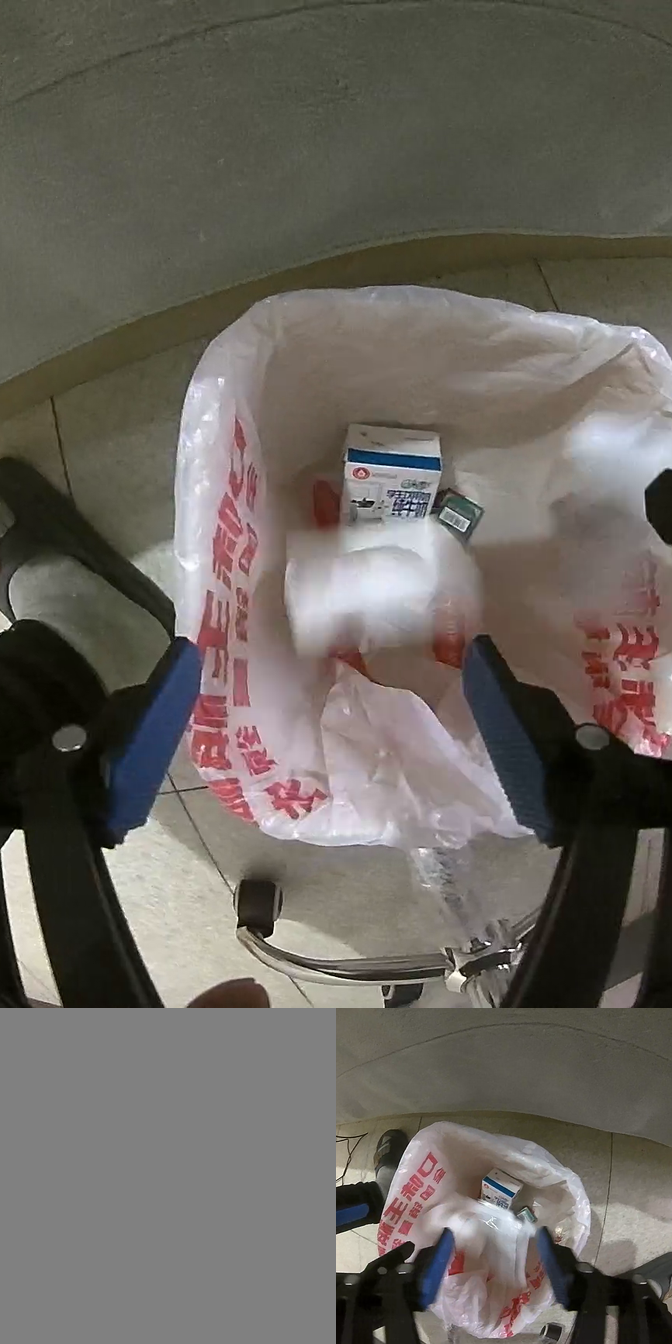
Question: How far back from the lens is the surface at (532, 1299)?
Answer: 18.3 centimeters, roughly.

Question: Range to the surface at (479, 1147)?
Answer: Roughly 22.2 centimeters.

Question: Please report the distance between the lens and the carton at (502, 1190).
Answer: The camera is 33.1 centimeters from the carton at (502, 1190).

Question: Please report the distance between the lens and the blurred crumpled white wad at (494, 1234).
Answer: The depth is 36.1 centimeters.

Question: What's the depth to the surface at (372, 1079)?
Answer: Somewhere near 13.9 centimeters.

